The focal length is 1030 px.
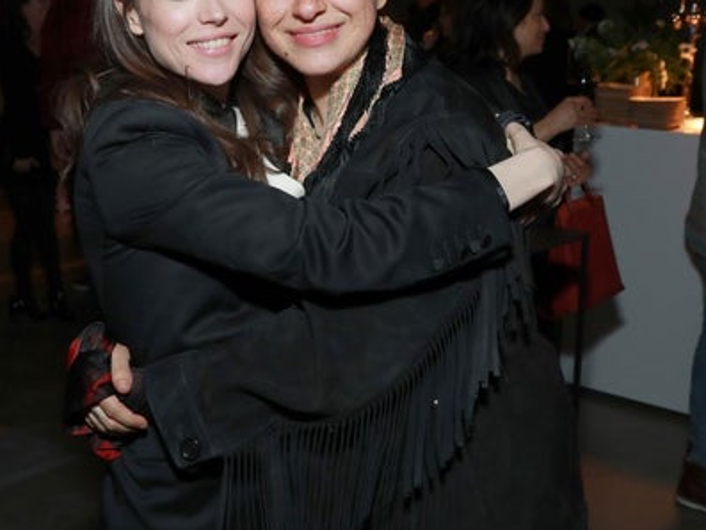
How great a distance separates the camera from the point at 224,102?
1568 mm

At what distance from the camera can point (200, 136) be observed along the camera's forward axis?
1.32 metres

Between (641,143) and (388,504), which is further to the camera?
(641,143)

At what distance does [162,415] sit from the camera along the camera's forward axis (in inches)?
51.1

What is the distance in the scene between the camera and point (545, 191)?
1.33 meters

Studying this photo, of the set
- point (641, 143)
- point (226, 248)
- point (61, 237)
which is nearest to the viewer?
point (226, 248)

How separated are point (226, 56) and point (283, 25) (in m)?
0.10

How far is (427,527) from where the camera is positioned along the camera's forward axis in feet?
4.41

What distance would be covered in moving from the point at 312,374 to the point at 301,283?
12 cm

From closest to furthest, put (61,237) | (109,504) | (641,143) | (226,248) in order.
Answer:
(226,248) < (109,504) < (641,143) < (61,237)

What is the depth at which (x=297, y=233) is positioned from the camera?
121 cm

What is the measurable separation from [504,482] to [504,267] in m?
0.27

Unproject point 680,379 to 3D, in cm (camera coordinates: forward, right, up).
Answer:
(391, 121, -42)

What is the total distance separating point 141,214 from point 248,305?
0.66 feet

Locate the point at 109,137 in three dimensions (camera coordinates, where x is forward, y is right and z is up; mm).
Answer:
(1287, -309, 161)

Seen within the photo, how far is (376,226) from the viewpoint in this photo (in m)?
1.22

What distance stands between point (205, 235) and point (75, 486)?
237 centimetres

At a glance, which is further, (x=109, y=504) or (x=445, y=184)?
(x=109, y=504)

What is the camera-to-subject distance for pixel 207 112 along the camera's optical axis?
144 cm

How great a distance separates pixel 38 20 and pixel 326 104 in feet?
11.8

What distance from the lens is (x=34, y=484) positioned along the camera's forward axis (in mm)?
3364

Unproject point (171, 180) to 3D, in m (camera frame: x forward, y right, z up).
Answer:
(1.24, -0.22, 0.10)
